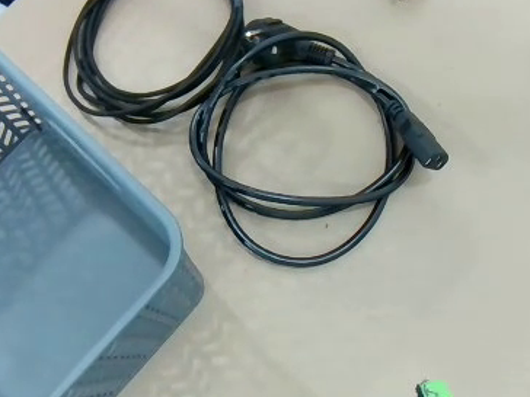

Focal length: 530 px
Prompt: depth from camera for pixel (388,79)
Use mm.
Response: 398 mm.

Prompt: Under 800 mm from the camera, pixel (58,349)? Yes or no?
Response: Yes.

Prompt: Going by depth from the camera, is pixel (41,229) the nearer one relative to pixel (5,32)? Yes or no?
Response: Yes.

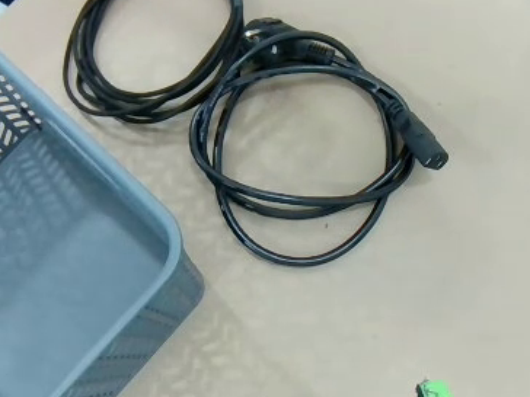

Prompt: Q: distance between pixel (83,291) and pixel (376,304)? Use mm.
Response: 208 mm.

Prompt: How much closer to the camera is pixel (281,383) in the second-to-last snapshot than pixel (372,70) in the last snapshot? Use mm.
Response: 63 mm.

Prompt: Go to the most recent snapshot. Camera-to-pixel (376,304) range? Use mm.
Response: 348 mm.

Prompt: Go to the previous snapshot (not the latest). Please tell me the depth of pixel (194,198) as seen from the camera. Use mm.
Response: 379 mm.

